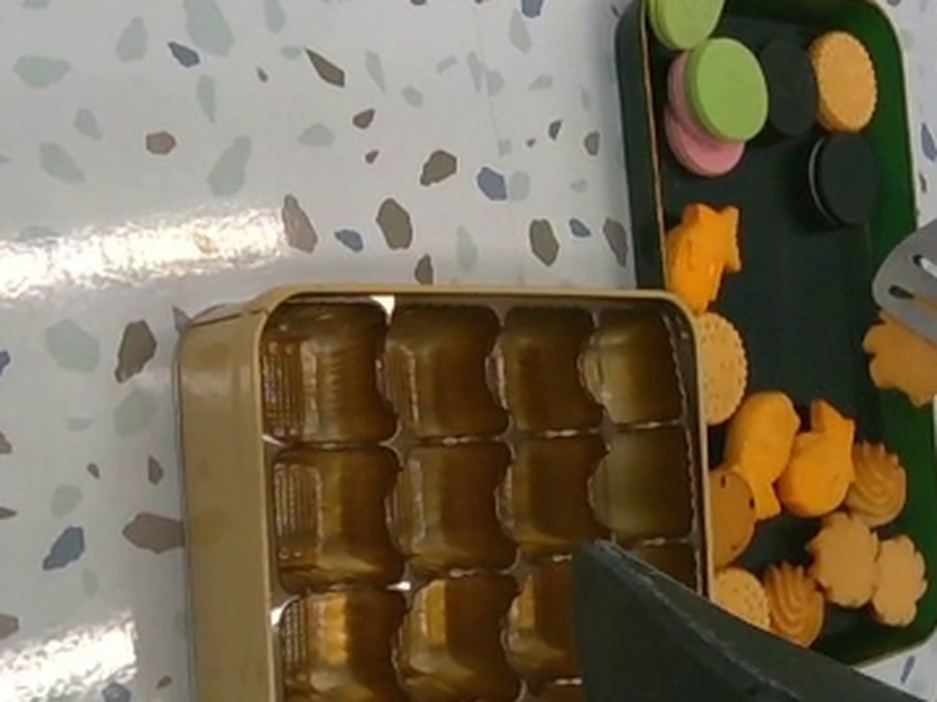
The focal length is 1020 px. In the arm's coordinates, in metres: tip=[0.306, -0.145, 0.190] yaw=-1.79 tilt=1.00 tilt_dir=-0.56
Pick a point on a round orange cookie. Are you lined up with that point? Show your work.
Round orange cookie: at (846, 546)
Spot straight below the gripper: (17, 513)
Offset right in the image ≈ 0.371 m
Offset up in the image ≈ -0.021 m
Image right, in the arm's axes = (cos(yaw), sin(yaw)) = (cos(-1.79), sin(-1.79)) = (-0.217, -0.976)
Image up, in the arm's axes = (-sin(yaw), cos(yaw)) = (0.976, -0.217)
Move = offset right × image right + offset up × image up = 0.371 × (-0.217, -0.976) + (-0.021) × (0.976, -0.217) = (-0.101, -0.358) m
New position = tip + move = (0.306, -0.145) + (-0.101, -0.358) = (0.205, -0.503) m
Length of the move = √((-0.101)² + (-0.358)²) = 0.372 m
Lined up (within 0.02 m)? 0.372 ≥ 0.02, so no
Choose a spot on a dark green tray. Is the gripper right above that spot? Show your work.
Dark green tray: at (799, 306)
Spot straight below the gripper: (17, 513)
Offset right in the image ≈ 0.361 m
Offset up in the image ≈ 0.093 m
Image right, in the arm's axes = (cos(yaw), sin(yaw)) = (cos(-1.79), sin(-1.79)) = (-0.217, -0.976)
Image up, in the arm's axes = (-sin(yaw), cos(yaw)) = (0.976, -0.217)
Move = offset right × image right + offset up × image up = 0.361 × (-0.217, -0.976) + 0.093 × (0.976, -0.217) = (0.012, -0.373) m
New position = tip + move = (0.306, -0.145) + (0.012, -0.373) = (0.318, -0.518) m
Length of the move = √(0.012² + (-0.373)²) = 0.373 m
Lined up (within 0.02 m)? 0.373 ≥ 0.02, so no
